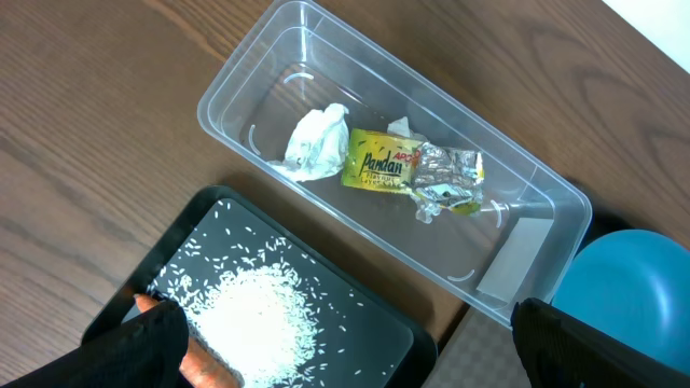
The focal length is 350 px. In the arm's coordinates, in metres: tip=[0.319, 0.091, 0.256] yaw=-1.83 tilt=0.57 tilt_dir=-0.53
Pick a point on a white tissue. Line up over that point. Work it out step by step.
White tissue: at (317, 144)
Where the gripper would land: (302, 250)
Offset right in the picture ~ 0.010 m
Offset up in the picture ~ 0.100 m
Picture right, in the arm's axes = (cos(yaw), sin(yaw)) = (cos(-1.83), sin(-1.83)) = (-0.256, -0.967)
Picture up, in the arm's axes = (-sin(yaw), cos(yaw)) = (0.967, -0.256)
Move = offset right * picture right + offset up * picture up = 0.010 * (-0.256, -0.967) + 0.100 * (0.967, -0.256) = (0.094, -0.035) m
New position = tip + move = (0.319, 0.091) + (0.094, -0.035) = (0.413, 0.056) m
Distance to move = sqrt(0.094**2 + (-0.035)**2) = 0.100 m
Lined up before the move (within 0.02 m)? 0.100 >= 0.02, so no
